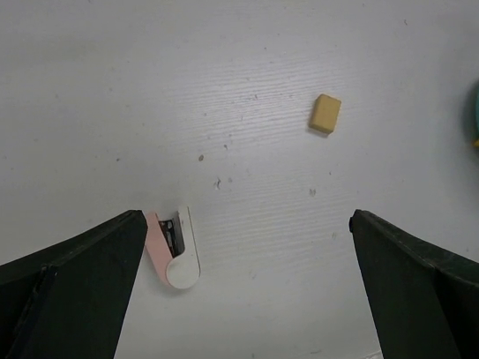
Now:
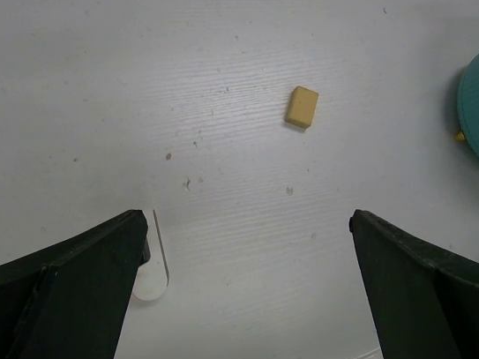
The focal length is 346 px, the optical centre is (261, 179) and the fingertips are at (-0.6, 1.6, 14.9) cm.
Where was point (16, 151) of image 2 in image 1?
[66, 151]
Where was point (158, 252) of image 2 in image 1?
[191, 245]
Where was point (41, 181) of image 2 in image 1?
[87, 178]
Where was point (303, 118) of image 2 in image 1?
[326, 124]
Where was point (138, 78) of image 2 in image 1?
[175, 86]
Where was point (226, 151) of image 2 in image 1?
[254, 154]
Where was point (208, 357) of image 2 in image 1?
[234, 345]
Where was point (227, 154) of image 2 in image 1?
[254, 157]
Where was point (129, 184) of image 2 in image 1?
[165, 183]
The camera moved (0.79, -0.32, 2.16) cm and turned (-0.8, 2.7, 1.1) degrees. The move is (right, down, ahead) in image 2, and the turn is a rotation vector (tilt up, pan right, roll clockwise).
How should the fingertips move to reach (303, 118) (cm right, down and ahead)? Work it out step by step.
Same point in image 1: (326, 124)
Lens distortion: small
Without the rotation = (326, 124) rotated by (0.8, -2.7, -1.1) degrees = (308, 118)
Disparity in x = 308 - 303 = 5 px, too small to triangulate
Depth ≈ 30.8 cm
Right of the camera = (x - centre x) · depth / focal length = (303 - 261) · 30.8 / 346 = 3.7 cm
Down from the camera = (y - centre y) · depth / focal length = (118 - 179) · 30.8 / 346 = -5.4 cm
Offset = (right, down, depth) - fingertips = (3.7, -5.4, 30.8) - (-0.6, 1.6, 14.9) = (4.3, -7.0, 15.9) cm
Between the fingers? no
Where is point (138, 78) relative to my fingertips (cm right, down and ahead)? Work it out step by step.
Same point in image 1: (175, 86)
Lens distortion: small
Without the rotation = (175, 86) rotated by (0.8, -2.7, -1.1) degrees = (155, 81)
Disparity in x = 155 - 138 = 17 px
Pixels from centre = 155 - 261 = -106 px
Depth = (focal length · move right - pixels from centre · move ahead) / disparity = (346 · 0.79 - (-106) · 2.16) / 17 = (273.34 - (-228.96)) / 17 = 502.3 / 17 = 29.5 cm
Right of the camera = (x - centre x) · depth / focal length = (138 - 261) · 29.5 / 346 = -10.5 cm
Down from the camera = (y - centre y) · depth / focal length = (78 - 179) · 29.5 / 346 = -8.6 cm
Offset = (right, down, depth) - fingertips = (-10.5, -8.6, 29.5) - (-0.6, 1.6, 14.9) = (-9.9, -10.2, 14.6) cm
Between the fingers? no
